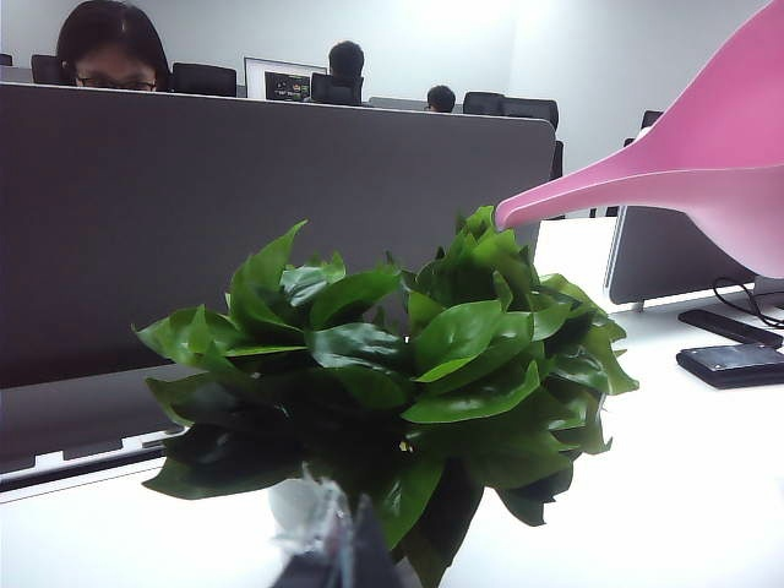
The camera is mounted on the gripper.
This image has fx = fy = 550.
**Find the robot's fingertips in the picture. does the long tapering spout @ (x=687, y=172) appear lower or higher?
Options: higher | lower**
higher

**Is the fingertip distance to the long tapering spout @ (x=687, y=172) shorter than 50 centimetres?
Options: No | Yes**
Yes

